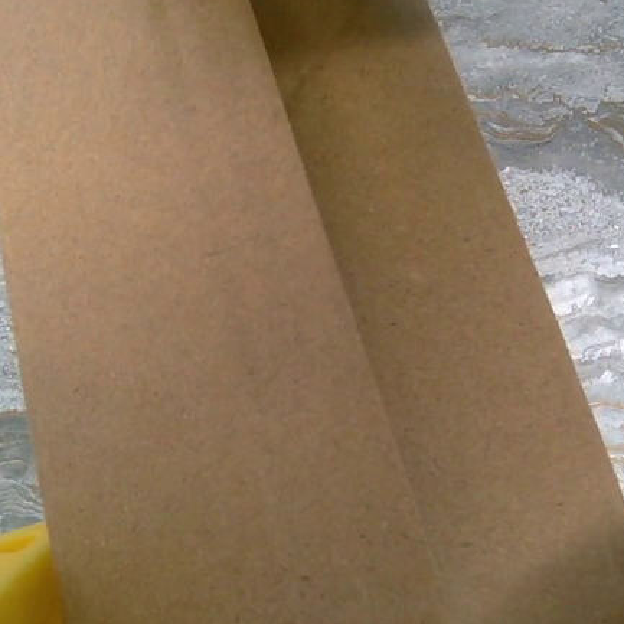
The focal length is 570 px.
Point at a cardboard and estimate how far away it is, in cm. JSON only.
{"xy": [237, 533], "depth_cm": 6.7}
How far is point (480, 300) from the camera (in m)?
0.081
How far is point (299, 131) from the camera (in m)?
0.087
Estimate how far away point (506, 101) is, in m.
0.267
